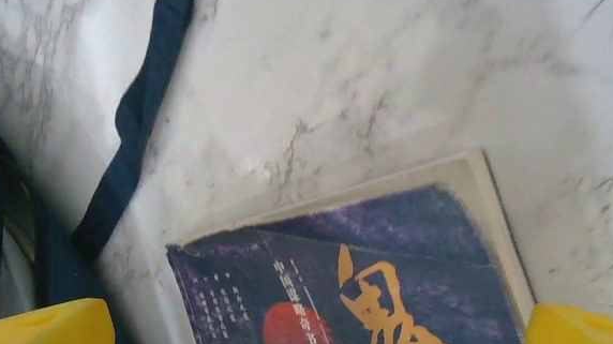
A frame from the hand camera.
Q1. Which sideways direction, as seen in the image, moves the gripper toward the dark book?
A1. right

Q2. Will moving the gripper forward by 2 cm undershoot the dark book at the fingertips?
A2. yes

